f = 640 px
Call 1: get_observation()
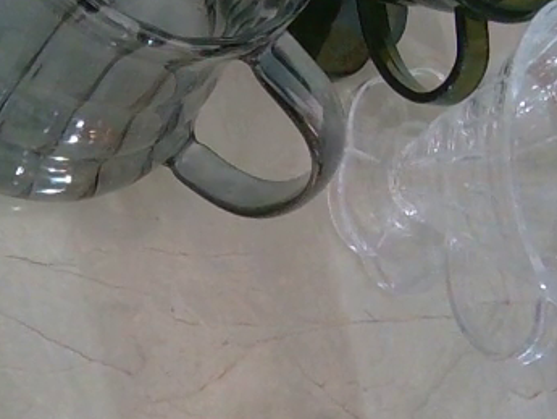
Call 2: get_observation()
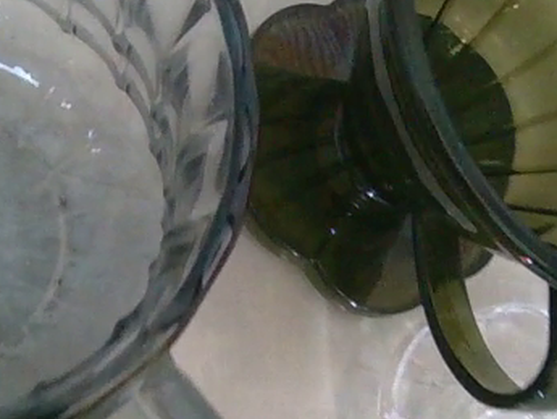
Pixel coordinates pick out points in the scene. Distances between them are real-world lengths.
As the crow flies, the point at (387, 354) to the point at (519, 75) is 0.09 metres.
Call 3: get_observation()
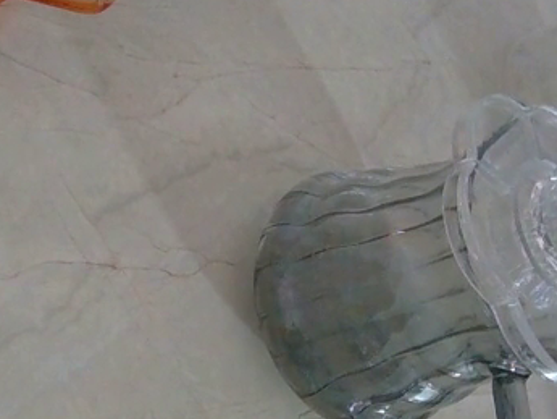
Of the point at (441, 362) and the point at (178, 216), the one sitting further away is the point at (178, 216).
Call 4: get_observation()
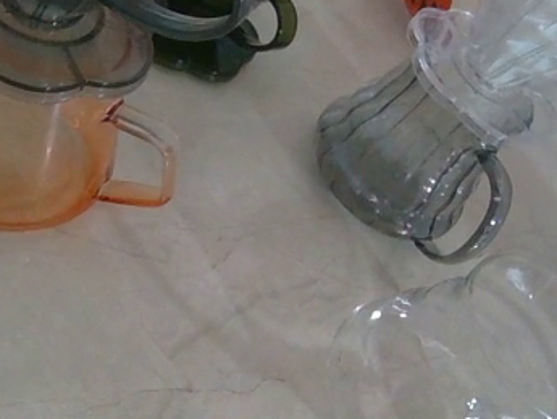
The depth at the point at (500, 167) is 0.35 metres.
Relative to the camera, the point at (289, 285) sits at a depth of 0.35 metres.
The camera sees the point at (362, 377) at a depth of 0.33 metres.
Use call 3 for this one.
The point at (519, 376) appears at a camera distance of 0.19 metres.
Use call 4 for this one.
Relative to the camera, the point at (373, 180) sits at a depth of 0.37 metres.
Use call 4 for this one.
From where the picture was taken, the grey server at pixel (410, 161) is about 0.36 metres away.
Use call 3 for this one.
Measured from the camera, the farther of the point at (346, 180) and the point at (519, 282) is the point at (346, 180).
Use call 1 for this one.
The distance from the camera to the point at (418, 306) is 0.29 metres.
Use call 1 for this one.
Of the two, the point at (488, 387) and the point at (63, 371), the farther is the point at (488, 387).
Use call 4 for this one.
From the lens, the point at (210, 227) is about 0.34 metres away.
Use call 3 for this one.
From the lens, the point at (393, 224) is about 0.21 metres away.
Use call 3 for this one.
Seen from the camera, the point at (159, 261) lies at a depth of 0.23 metres.
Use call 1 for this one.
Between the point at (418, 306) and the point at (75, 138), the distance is 0.19 metres.
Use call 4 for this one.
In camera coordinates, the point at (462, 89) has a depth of 0.34 metres.
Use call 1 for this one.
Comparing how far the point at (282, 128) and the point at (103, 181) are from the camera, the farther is the point at (282, 128).
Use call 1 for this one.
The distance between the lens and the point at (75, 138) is 0.15 metres.
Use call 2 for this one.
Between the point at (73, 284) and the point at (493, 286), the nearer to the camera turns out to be the point at (73, 284).
